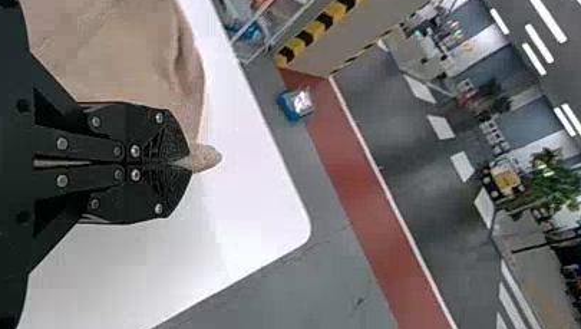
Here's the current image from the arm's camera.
the towel located at (121, 48) vs the spot at pixel (454, 306) farther - The spot at pixel (454, 306)
the spot at pixel (445, 240) depth (from camera) - 3.55 meters
camera range to the spot at pixel (194, 319) - 1.12 meters
distance from the spot at pixel (448, 298) to the towel located at (121, 48) - 3.32 meters
the spot at pixel (324, 127) distance to camera - 2.60 meters
less depth (the spot at pixel (435, 91) vs the spot at pixel (448, 298)) - The spot at pixel (448, 298)
the spot at pixel (445, 240) ↔ the spot at pixel (324, 127) distance - 2.13 meters
the spot at pixel (376, 288) distance to camera - 2.06 meters
